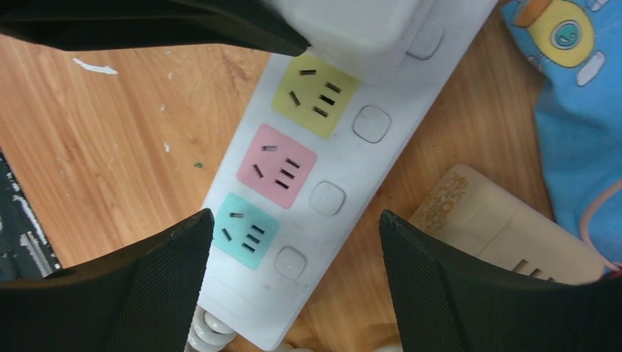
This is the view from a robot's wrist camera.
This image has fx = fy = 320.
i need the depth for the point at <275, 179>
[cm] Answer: Approximately 16.3 cm.
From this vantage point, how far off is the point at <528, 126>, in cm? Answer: Approximately 16.4 cm.
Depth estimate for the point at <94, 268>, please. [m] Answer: Approximately 0.078 m.
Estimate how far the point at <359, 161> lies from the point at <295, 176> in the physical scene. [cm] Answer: Approximately 3.3 cm.
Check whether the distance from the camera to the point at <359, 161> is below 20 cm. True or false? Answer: True.
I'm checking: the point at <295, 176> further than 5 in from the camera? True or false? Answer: True.
